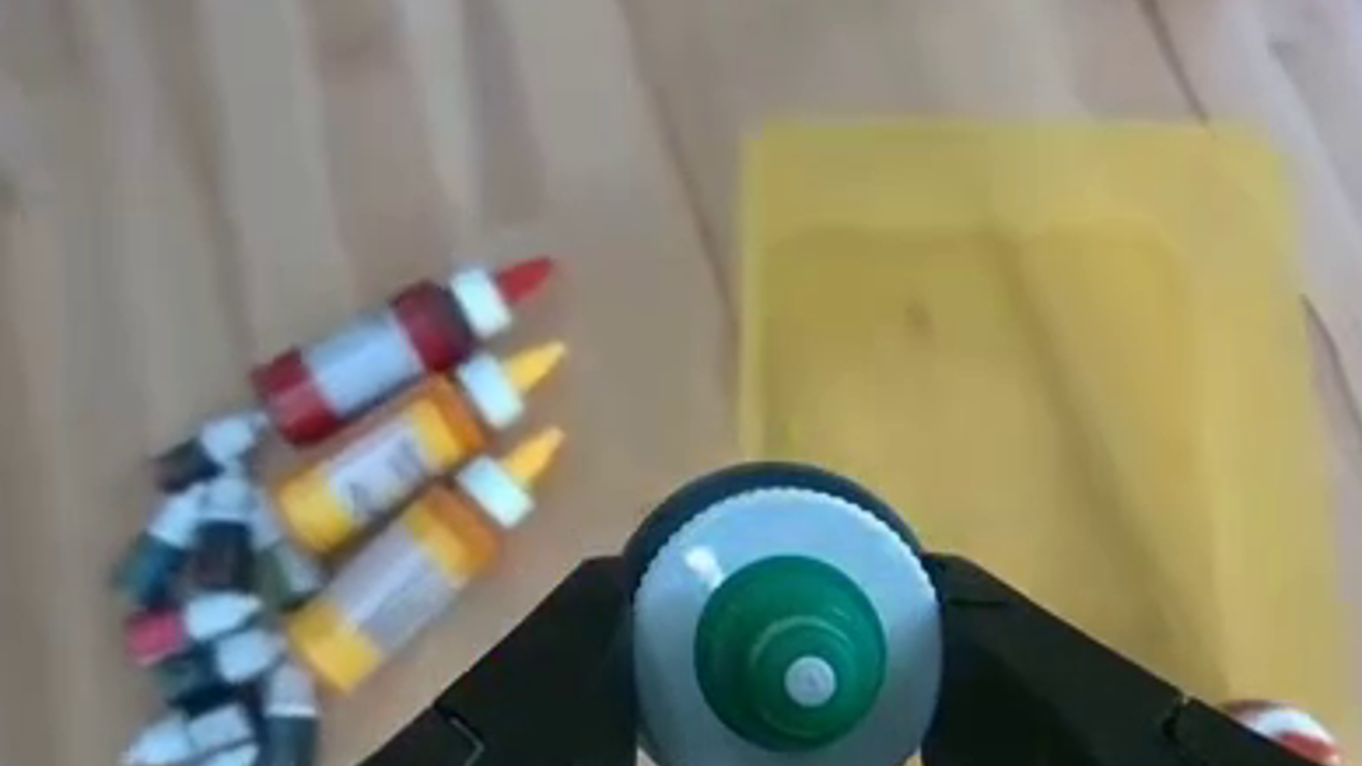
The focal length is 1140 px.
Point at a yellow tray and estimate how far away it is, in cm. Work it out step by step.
Position in the image: (1045, 362)
Endpoints: (743, 432), (1321, 441)
Apparent size = sqrt((1321 - 743)^2 + (441 - 432)^2) = 578 px
Real size: about 21.7 cm
Distance from the camera = focal length * real size / apparent size = 1140 * 21.7 / 578 = 42.8 cm
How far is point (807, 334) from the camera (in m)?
0.447
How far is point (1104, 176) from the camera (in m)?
0.419
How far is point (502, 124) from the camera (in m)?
0.481
